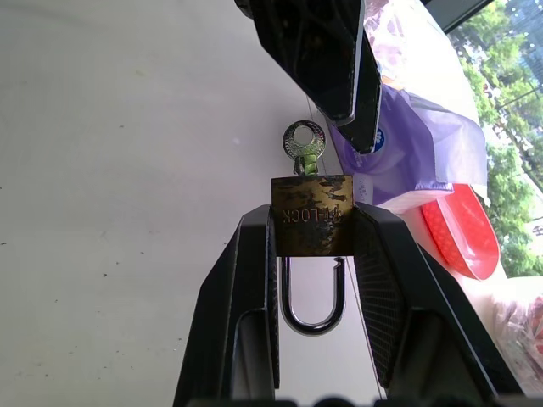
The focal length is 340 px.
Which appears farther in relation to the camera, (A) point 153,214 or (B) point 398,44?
(B) point 398,44

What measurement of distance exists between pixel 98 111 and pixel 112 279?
0.099m

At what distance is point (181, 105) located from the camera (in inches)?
9.42

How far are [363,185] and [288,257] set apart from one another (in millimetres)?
221

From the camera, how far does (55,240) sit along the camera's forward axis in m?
0.155

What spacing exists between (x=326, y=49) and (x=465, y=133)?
0.245 m

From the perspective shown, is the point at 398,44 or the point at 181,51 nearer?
the point at 181,51

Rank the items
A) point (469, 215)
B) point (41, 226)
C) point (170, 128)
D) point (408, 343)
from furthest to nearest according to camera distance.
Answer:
point (469, 215) → point (170, 128) → point (41, 226) → point (408, 343)

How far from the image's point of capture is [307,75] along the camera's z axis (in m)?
0.098

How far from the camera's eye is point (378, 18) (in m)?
0.381

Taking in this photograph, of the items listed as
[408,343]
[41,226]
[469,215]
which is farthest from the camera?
[469,215]

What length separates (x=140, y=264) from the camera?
17.7 cm

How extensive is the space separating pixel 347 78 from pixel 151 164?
143mm

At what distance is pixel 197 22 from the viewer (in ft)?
0.948

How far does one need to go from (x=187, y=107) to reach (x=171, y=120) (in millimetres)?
21

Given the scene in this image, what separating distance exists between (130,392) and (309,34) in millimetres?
164

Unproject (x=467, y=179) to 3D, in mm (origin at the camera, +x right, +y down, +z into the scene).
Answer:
(176, -21, 293)

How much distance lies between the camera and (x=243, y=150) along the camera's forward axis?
26.1 cm

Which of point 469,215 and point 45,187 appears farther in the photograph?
point 469,215

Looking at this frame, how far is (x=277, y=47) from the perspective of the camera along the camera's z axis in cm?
9.3

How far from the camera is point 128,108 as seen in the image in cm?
21.0

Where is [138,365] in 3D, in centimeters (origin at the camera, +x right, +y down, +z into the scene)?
(-6.1, 7.7, 15.9)

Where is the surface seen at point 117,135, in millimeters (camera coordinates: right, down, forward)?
(-89, -40, 197)
